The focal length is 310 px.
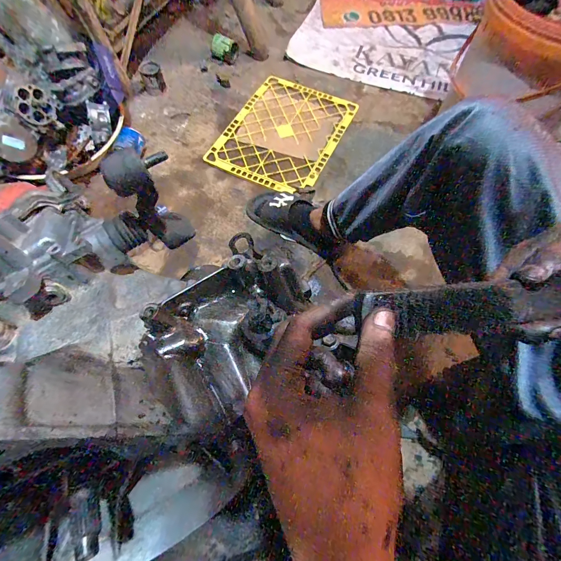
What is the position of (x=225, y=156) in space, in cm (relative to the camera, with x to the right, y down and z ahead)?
(-15.9, -35.4, 87.3)

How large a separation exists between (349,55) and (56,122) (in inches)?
37.15

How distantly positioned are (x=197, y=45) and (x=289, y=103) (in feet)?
1.419

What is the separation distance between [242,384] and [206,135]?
0.851 meters

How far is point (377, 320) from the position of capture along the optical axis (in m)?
0.163

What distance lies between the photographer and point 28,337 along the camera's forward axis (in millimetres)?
292

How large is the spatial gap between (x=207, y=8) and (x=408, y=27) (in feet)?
2.481

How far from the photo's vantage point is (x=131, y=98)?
924 mm

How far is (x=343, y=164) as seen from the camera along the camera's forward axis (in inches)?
35.40

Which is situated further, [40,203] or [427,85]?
[427,85]

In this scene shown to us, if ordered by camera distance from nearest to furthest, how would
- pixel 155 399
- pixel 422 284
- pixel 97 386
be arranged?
pixel 97 386 → pixel 155 399 → pixel 422 284

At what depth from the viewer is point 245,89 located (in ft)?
3.256

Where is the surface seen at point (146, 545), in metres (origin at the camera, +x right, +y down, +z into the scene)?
(-0.176, 0.347, 0.399)

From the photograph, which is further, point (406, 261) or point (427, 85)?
point (427, 85)

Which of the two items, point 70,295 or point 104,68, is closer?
point 70,295

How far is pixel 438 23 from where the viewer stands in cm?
115.8

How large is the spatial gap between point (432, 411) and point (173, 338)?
1.075 ft

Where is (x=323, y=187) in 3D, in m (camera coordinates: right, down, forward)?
(0.119, -0.257, 0.847)

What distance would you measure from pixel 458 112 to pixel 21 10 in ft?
3.489

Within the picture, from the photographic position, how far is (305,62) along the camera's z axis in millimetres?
1077

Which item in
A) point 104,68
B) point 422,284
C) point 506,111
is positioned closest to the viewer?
point 506,111

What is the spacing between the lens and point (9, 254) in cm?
27.4

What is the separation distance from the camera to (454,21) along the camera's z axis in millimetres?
1184
